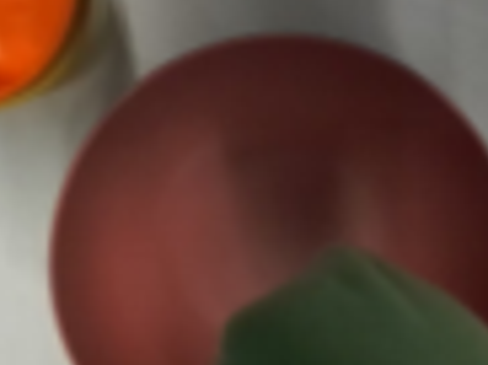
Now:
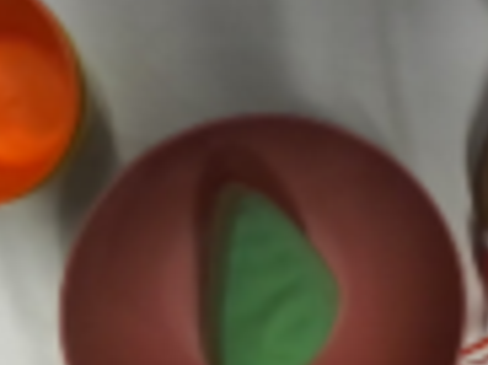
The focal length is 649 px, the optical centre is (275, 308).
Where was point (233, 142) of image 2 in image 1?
[263, 68]
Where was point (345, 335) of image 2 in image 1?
hidden
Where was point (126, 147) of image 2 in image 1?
[144, 71]
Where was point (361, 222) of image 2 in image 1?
[403, 178]
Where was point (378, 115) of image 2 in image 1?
[434, 57]
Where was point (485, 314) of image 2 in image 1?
out of view
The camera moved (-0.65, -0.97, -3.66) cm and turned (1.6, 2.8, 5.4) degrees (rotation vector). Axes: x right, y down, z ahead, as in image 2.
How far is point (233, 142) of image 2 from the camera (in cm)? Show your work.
In image 1: (263, 68)
Lens distortion: small
Without the rotation = (263, 68) rotated by (-1.6, -2.8, -5.4) degrees = (210, 91)
Disparity in y = 91 - 142 = -51 px
Pixels from centre = 91 - 308 = -217 px
Depth = (focal length * move down - pixels from centre * move ahead) / disparity = (649 * (-0.97) - (-217) * (-3.66)) / (-51) = (-629.53 - 794.22) / (-51) = -1423.75 / (-51) = 27.9 cm
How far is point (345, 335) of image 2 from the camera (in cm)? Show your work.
In image 1: hidden, so can't triangulate
Depth by eye ≈ 33.6 cm
